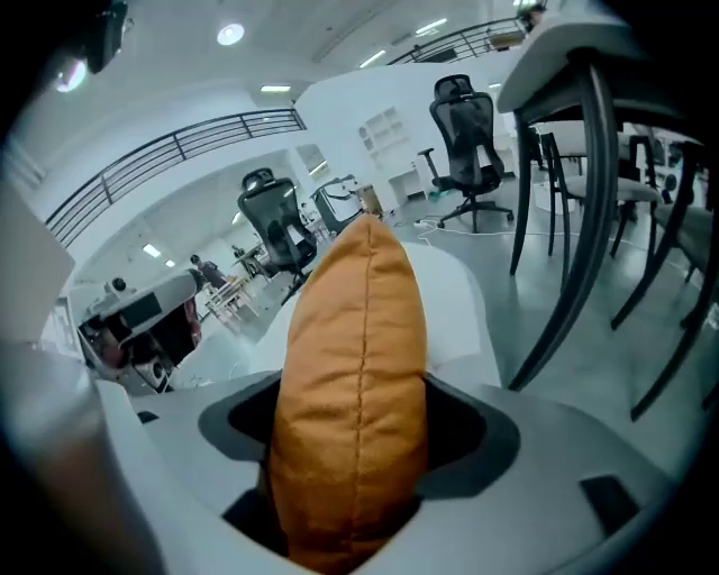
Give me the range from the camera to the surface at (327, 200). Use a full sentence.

The surface at (327, 200) has a depth from the camera of 3.16 meters.

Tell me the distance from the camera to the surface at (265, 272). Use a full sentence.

The distance between the camera and the surface at (265, 272) comes out to 1.37 meters.

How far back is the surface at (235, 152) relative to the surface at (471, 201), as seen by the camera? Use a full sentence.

In this image, the surface at (235, 152) is behind the surface at (471, 201) by roughly 1.12 meters.

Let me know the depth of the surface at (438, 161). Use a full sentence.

The surface at (438, 161) lies at roughly 2.54 meters from the camera.

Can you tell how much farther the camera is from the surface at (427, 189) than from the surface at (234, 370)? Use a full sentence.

The extra depth of the surface at (427, 189) over the surface at (234, 370) is 1.63 meters.

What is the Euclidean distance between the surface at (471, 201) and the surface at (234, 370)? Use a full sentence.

The estimated distance from the surface at (234, 370) to the surface at (471, 201) is 2.53 meters.

